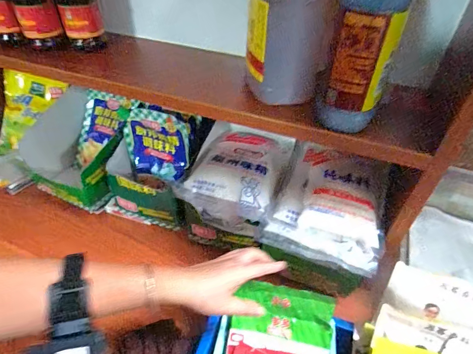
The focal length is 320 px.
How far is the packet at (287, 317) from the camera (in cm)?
43.4
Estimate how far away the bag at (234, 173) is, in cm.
57.3
